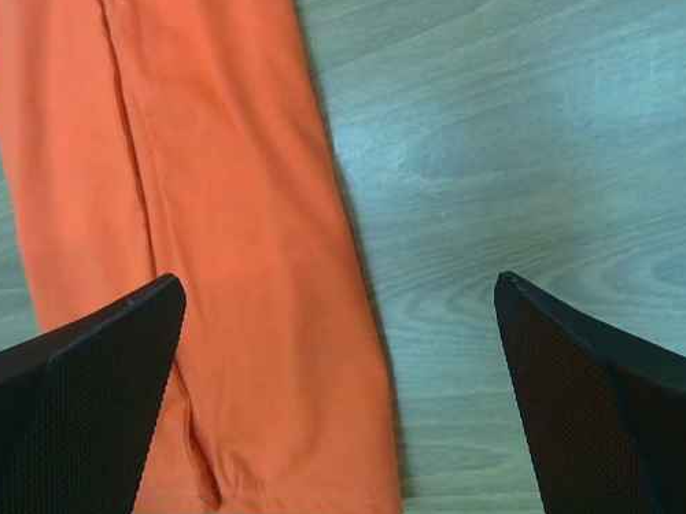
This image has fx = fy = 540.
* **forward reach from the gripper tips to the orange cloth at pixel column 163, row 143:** 140 mm
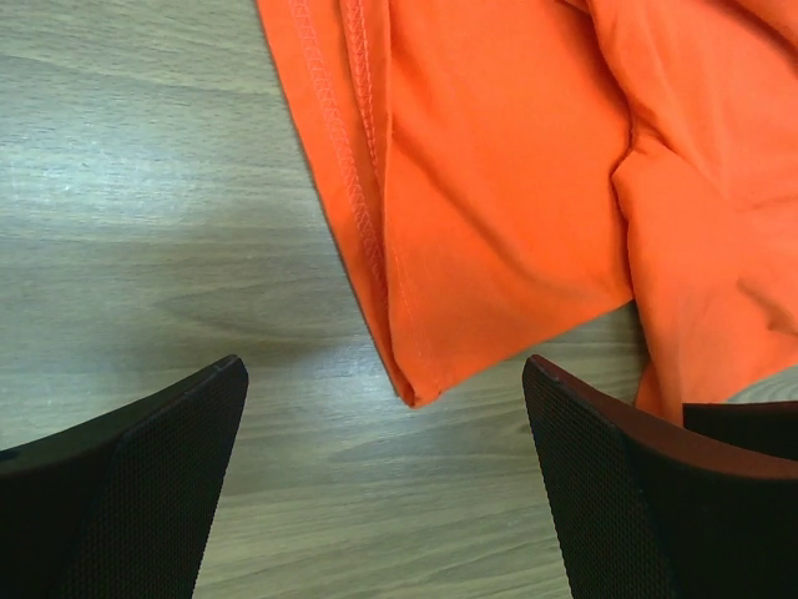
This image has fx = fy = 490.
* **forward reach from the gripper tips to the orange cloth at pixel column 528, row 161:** 116 mm
